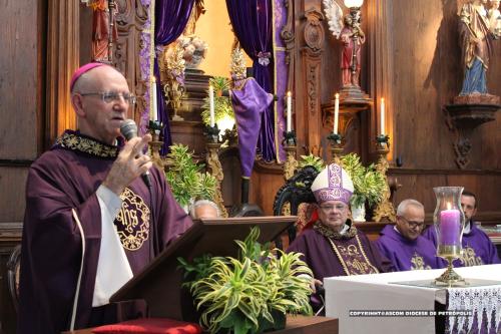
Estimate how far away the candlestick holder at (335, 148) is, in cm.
753.7
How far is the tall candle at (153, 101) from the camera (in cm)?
600.4
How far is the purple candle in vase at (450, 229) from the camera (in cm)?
388.7
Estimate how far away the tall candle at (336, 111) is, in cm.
731.6
